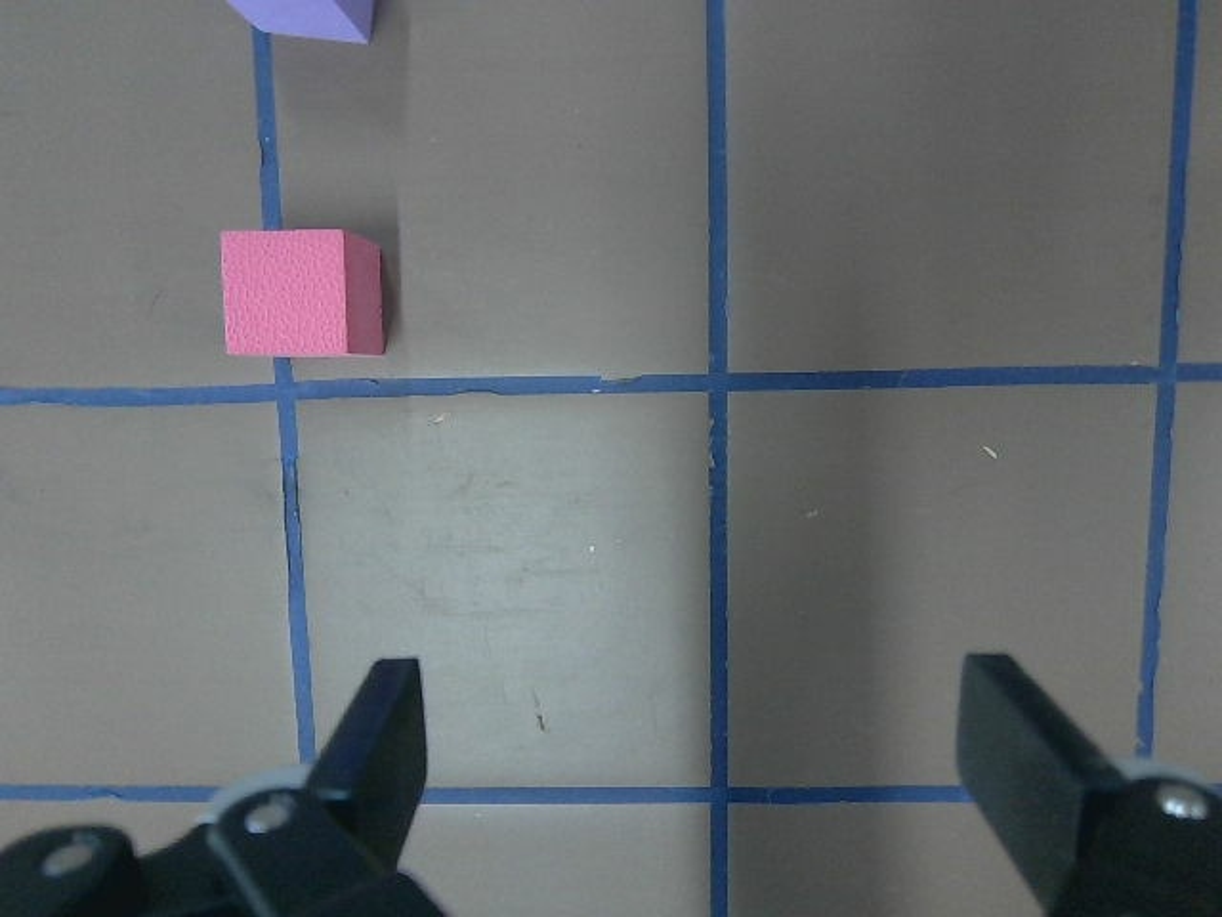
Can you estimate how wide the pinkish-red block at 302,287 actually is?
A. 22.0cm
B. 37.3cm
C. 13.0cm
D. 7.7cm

D

